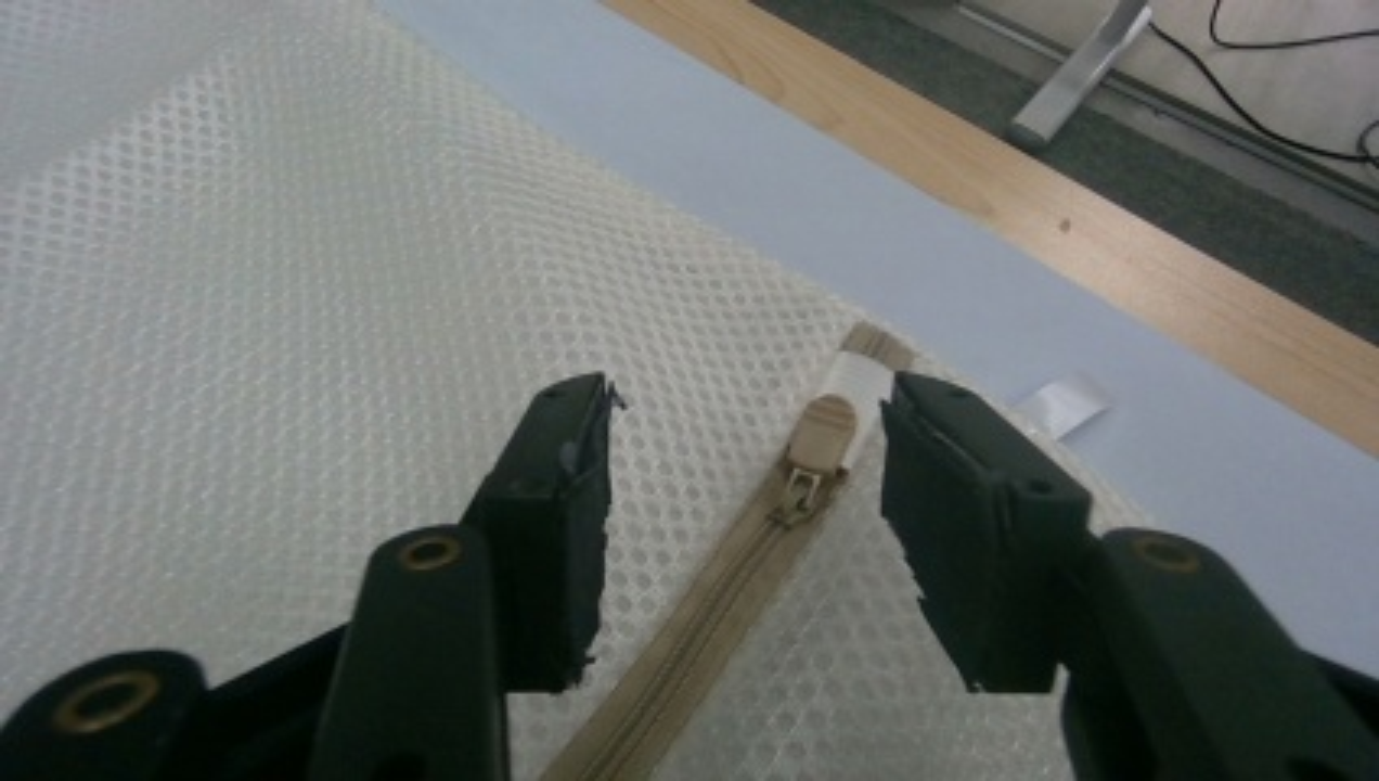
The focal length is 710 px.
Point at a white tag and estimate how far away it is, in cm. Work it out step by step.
Position in the image: (1055, 405)
Endpoints: (1048, 385), (1077, 428)
Size in pixels = sqrt((1077 - 1048)^2 + (428 - 385)^2) = 52 px
True size: about 1.1 cm
Distance = focal length * true size / size in pixels = 710 * 1.1 / 52 = 15.0 cm
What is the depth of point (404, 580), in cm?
6.4
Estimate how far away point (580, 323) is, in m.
0.14
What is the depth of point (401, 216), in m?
0.15
